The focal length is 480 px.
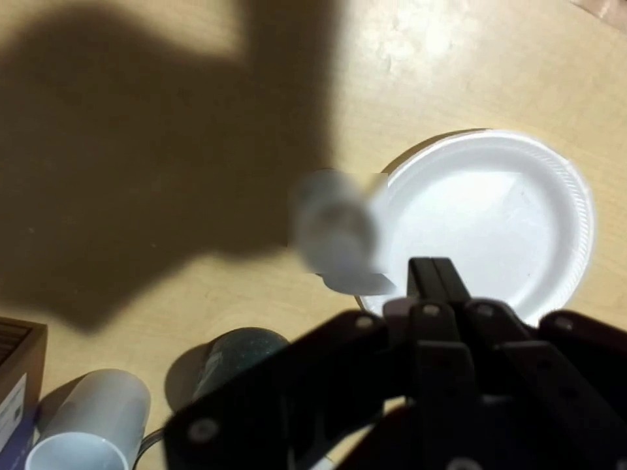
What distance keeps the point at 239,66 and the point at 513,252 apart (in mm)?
290

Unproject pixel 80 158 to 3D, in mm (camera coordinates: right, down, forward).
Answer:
(-181, -60, 385)

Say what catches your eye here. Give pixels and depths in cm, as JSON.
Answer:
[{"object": "bottle", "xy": [339, 228], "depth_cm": 30.9}]

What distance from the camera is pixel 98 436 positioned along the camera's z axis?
38.2 centimetres

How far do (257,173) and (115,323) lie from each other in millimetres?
189

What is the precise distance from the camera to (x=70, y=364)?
1.479 ft

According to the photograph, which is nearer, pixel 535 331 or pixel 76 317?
pixel 535 331

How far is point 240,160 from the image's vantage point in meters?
0.394

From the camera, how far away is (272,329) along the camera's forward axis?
0.452 meters

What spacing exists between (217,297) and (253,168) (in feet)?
0.405

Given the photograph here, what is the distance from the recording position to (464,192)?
413 mm

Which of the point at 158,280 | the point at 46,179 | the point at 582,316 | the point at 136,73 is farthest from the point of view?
the point at 158,280

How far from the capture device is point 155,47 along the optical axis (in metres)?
0.361

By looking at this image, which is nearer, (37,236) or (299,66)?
(299,66)

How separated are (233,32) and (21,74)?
157mm

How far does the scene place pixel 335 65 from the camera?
0.372 metres

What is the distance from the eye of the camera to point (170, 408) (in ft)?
1.566

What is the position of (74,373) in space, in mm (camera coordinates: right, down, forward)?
(-219, 127, 455)
